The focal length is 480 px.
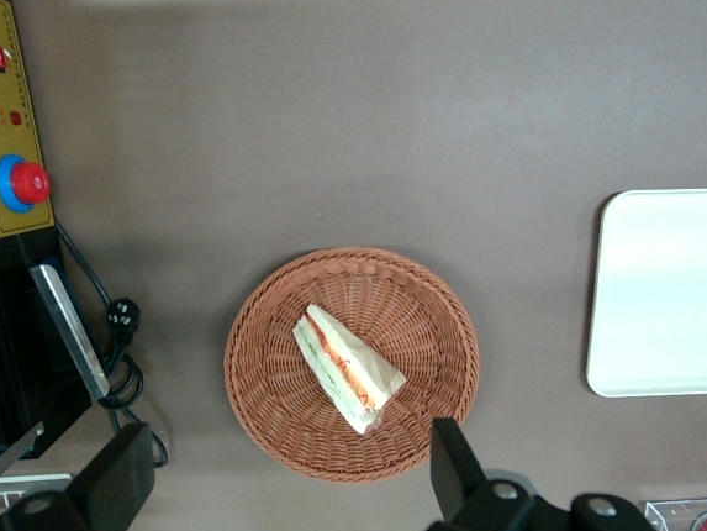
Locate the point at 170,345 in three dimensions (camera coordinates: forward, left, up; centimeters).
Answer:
(59.0, 22.6, -9.9)

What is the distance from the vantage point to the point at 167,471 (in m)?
0.628

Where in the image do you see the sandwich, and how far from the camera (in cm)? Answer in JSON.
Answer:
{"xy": [347, 368], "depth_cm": 50.4}

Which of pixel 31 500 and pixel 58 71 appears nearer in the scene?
pixel 31 500

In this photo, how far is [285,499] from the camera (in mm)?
643

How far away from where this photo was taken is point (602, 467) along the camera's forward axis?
0.646 m

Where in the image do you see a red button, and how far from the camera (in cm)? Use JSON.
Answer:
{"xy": [31, 183], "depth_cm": 47.6}

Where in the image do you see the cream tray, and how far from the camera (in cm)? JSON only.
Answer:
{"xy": [671, 294], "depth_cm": 59.2}

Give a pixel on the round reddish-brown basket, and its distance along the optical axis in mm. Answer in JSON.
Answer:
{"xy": [275, 418], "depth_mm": 591}

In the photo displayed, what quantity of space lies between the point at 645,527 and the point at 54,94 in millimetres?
626

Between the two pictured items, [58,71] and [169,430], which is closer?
[58,71]

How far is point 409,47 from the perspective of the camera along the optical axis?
1.719ft

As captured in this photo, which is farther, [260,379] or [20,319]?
[260,379]

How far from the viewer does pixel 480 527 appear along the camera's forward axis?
0.302ft

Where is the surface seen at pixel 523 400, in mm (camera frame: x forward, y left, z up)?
(622, -222, -177)

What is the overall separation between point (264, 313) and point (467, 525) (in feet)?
1.576

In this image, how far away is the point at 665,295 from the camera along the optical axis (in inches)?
23.30

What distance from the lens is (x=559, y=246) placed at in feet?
1.893

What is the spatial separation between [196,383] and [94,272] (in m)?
0.182

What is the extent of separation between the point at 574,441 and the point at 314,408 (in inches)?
13.87

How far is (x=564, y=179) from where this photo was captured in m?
0.559
